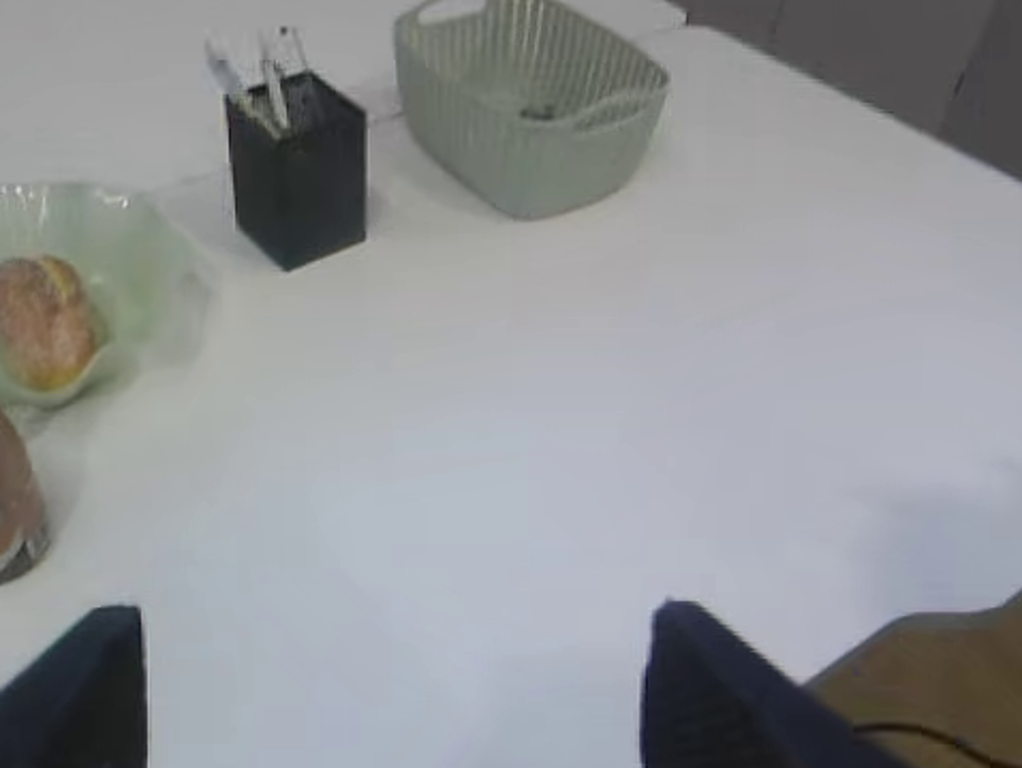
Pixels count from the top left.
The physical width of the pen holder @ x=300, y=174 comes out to 95 millimeters.
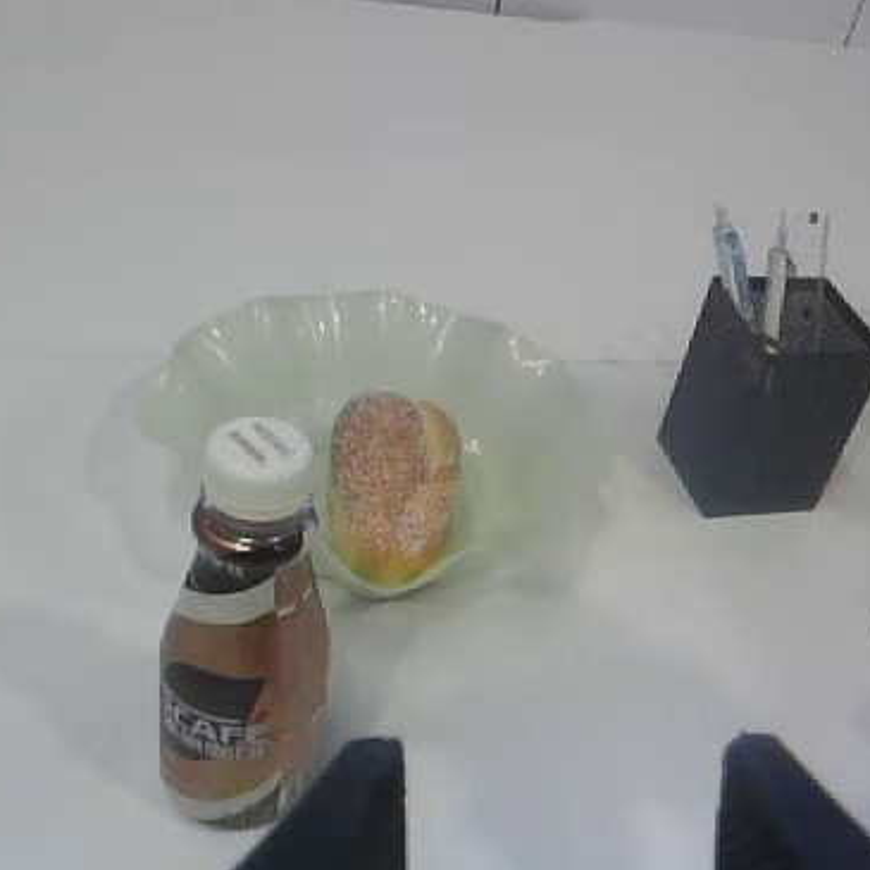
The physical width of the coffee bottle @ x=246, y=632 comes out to 50 millimeters.
